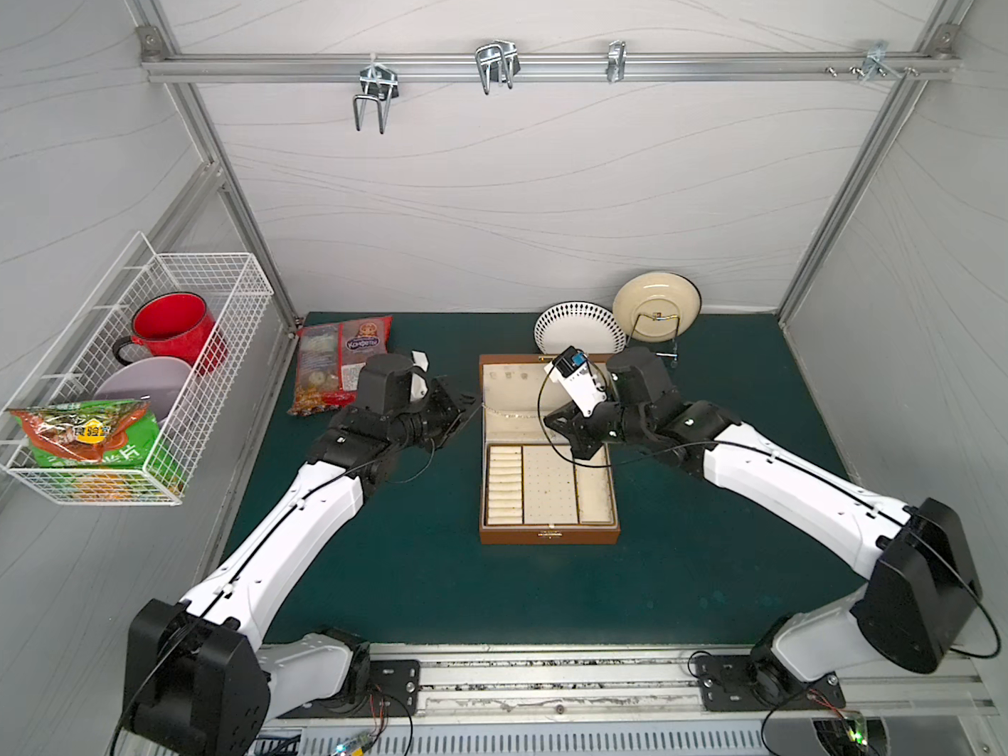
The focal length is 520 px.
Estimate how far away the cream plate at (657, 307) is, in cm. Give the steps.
Opposite edges: (612, 307), (702, 307)
True size ≈ 18.1 cm
Apparent size = 702 − 612 = 90 px
Distance from the camera = focal length × true size ÷ apparent size = 520 × 18.1 ÷ 90 = 104.6 cm
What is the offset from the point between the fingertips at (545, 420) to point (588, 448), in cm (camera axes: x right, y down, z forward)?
5.5, 2.8, -8.8
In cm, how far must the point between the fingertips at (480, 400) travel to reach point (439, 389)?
10.8
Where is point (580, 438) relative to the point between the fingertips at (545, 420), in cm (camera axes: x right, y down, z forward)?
4.3, 1.3, -9.9
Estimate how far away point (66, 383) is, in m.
0.610
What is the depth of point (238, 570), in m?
0.446
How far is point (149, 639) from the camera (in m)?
0.399
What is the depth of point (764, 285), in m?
1.195
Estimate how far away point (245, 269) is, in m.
0.738
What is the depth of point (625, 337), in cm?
113.7
